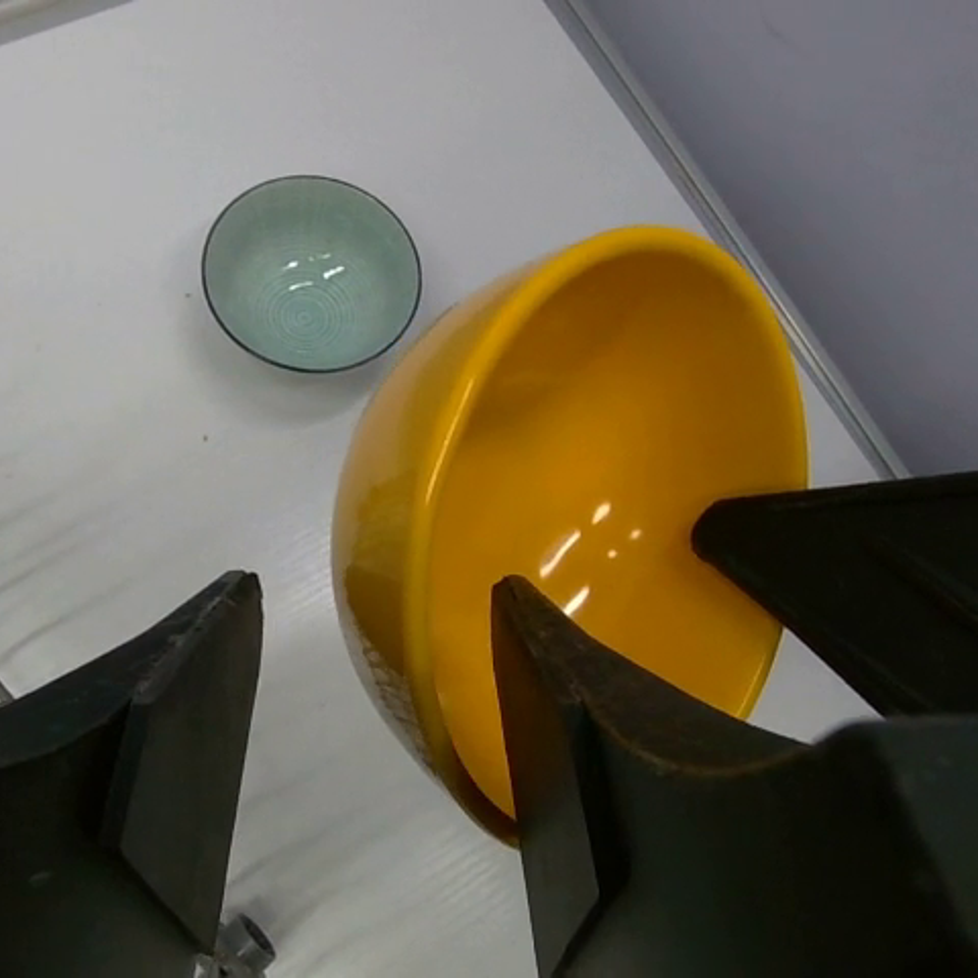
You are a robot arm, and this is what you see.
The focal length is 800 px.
How does the teal bowl near (310,263) compare with the plain orange-yellow bowl near (551,439) in distance from the camera? Answer closer or farther. farther
To get the teal bowl near (310,263) to the plain orange-yellow bowl near (551,439), which way does it have to go in the frame: down or up? down
To place the teal bowl near (310,263) at the plain orange-yellow bowl near (551,439), which direction across the image would it travel, left or right? right
